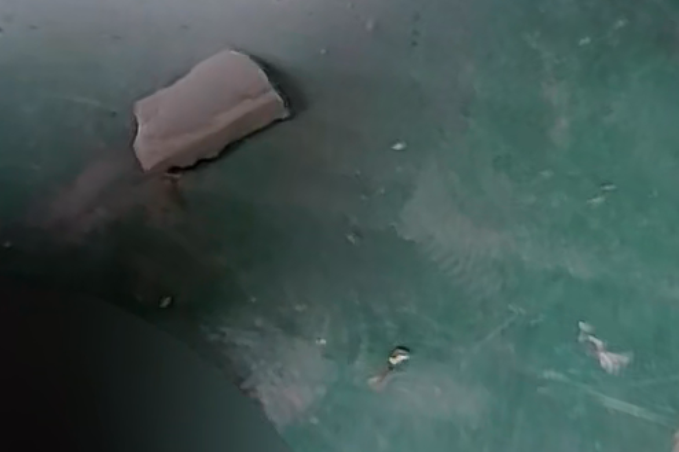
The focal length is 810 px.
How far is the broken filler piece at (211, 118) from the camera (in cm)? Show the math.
Edges: (133, 152), (268, 75)
Actual span ≈ 10.7 cm
Span in pixels = √((268 − 133)² + (152 − 75)²) = 155 px
Depth = focal length × actual span / span in pixels = 810 × 10.7 / 155 = 55.9 cm
